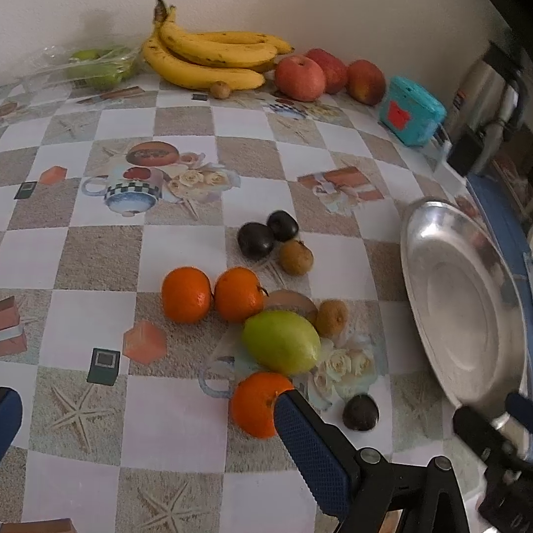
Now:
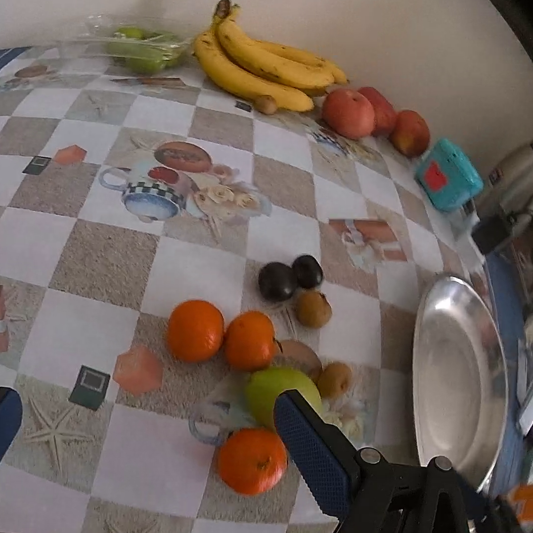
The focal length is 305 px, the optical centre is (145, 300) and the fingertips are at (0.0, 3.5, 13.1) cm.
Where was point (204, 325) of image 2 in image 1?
[192, 287]
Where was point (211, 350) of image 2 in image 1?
[202, 307]
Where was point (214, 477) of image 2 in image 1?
[234, 429]
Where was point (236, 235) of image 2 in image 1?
[212, 210]
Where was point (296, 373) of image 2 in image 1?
[290, 314]
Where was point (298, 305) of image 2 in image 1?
[280, 258]
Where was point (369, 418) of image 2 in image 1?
[377, 349]
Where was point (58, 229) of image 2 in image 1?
[53, 239]
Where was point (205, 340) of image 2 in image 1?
[195, 299]
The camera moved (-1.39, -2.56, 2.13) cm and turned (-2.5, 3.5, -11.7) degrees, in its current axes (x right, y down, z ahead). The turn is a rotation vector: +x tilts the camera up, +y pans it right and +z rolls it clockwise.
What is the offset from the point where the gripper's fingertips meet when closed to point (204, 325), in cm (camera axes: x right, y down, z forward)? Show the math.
Same point in image 1: (192, 287)
Lens distortion: small
Without the rotation = (192, 287) rotated by (2.5, -3.5, 11.7) degrees = (176, 282)
Disparity in y = 282 - 325 = -43 px
Pixels from centre = 282 - 300 = -18 px
Depth = (focal length * move down - pixels from centre * move ahead) / disparity = (305 * (-2.56) - (-18) * 2.13) / (-43) = (-780.8 - (-38.34)) / (-43) = -742.46 / (-43) = 17.3 cm
Right of the camera ≈ 3.5 cm
Down from the camera ≈ 1.4 cm
Offset = (right, down, depth) - fingertips = (3.5, 1.4, 17.3) - (0.0, 3.5, 13.1) = (3.5, -2.1, 4.2) cm
Would closing now pinch that exact spot? no
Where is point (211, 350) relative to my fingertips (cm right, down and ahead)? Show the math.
Same point in image 1: (202, 307)
Lens distortion: small
Without the rotation = (202, 307) rotated by (2.5, -3.5, 11.7) degrees = (182, 303)
Disparity in y = 303 - 350 = -47 px
Pixels from centre = 303 - 300 = 3 px
Depth = (focal length * move down - pixels from centre * move ahead) / disparity = (305 * (-2.56) - 3 * 2.13) / (-47) = (-780.8 - 6.39) / (-47) = -787.19 / (-47) = 16.7 cm
Right of the camera ≈ 3.8 cm
Down from the camera ≈ 2.8 cm
Offset = (right, down, depth) - fingertips = (3.8, 2.8, 16.7) - (0.0, 3.5, 13.1) = (3.8, -0.7, 3.6) cm
Would closing now pinch that exact spot? no
